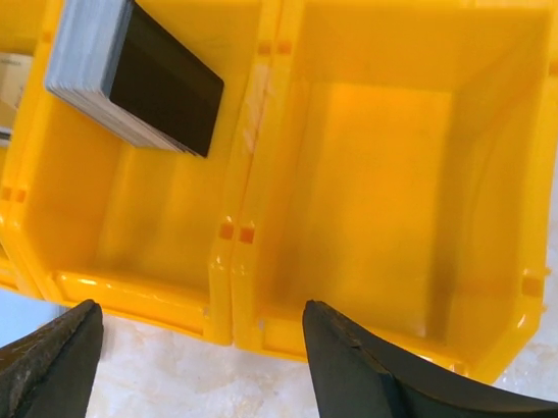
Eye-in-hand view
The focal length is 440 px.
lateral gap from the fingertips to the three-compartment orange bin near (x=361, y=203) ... 9.0 cm right
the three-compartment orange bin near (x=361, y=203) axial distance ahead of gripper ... 10.7 cm
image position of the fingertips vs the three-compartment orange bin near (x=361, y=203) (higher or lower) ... lower
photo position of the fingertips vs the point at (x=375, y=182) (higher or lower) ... lower
